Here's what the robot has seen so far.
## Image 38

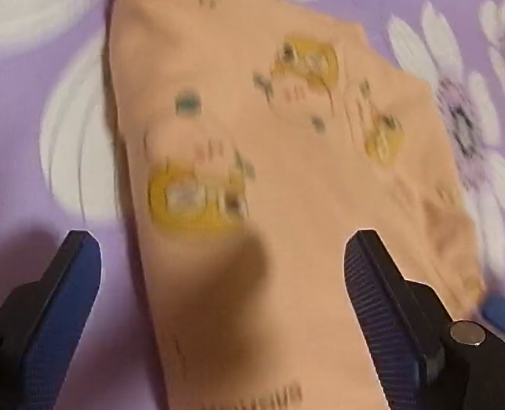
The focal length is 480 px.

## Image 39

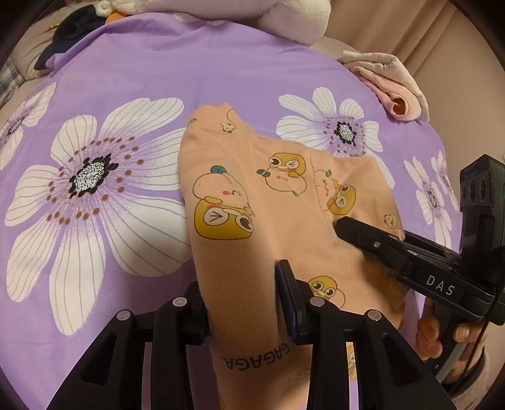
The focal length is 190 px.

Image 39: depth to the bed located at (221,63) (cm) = 25
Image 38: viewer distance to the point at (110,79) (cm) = 17
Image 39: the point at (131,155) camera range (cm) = 15
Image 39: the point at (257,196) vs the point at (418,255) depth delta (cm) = 5
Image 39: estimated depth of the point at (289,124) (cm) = 23
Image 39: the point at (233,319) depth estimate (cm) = 8
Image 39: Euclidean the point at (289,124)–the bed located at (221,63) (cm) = 17
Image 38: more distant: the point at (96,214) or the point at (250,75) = point at (250,75)
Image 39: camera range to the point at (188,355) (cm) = 9
